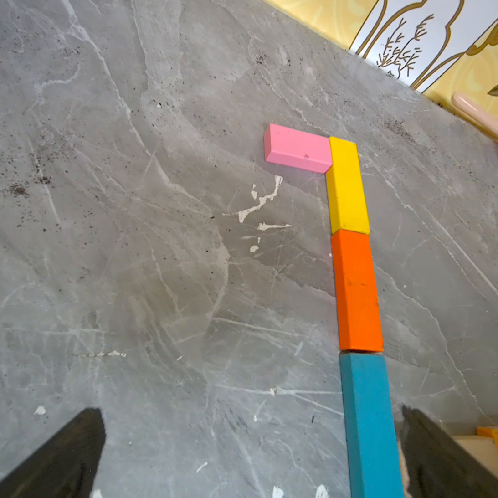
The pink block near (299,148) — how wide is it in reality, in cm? around 3.2 centimetres
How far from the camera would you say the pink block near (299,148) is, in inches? around 10.5 inches
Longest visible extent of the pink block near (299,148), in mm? around 64 millimetres
